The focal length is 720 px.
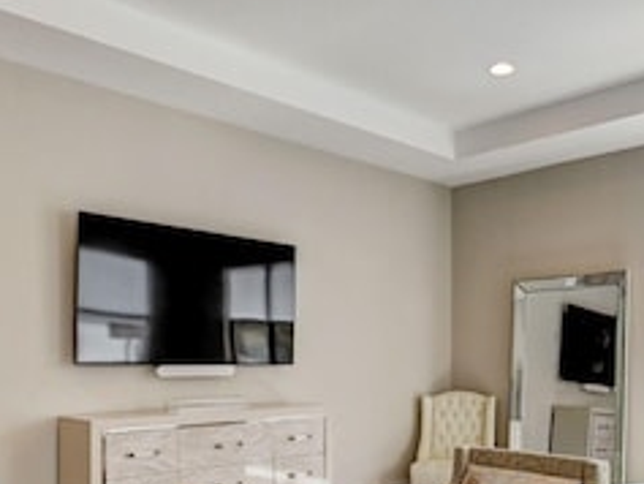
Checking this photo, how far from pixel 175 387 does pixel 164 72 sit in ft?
6.37

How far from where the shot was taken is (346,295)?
5855mm

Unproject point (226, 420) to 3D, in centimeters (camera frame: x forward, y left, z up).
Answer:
(453, 57, -113)

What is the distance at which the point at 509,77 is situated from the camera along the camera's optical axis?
15.8 ft

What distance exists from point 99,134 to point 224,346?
59.1 inches

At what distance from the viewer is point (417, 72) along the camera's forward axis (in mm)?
4827

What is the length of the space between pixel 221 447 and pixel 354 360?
1.64 metres

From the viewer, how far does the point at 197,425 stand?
173 inches

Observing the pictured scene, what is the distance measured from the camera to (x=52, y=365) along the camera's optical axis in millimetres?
4408

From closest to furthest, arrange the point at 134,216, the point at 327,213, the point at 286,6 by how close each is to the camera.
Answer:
the point at 286,6 < the point at 134,216 < the point at 327,213

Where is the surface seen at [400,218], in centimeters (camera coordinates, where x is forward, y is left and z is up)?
(632, -72, 16)

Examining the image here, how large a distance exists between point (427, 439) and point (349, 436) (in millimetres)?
746

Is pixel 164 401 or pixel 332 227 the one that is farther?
pixel 332 227

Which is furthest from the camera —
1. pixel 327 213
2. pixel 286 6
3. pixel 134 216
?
pixel 327 213

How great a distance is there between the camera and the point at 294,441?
4.86m

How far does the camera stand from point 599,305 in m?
5.36

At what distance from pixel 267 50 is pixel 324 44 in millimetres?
364

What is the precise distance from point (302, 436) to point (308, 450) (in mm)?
107

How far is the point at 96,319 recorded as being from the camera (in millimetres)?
4501

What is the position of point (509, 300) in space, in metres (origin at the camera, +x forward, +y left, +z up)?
(6.05, -1.63, -0.52)

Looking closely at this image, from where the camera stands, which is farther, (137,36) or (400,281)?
(400,281)

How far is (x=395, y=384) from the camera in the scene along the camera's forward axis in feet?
19.9
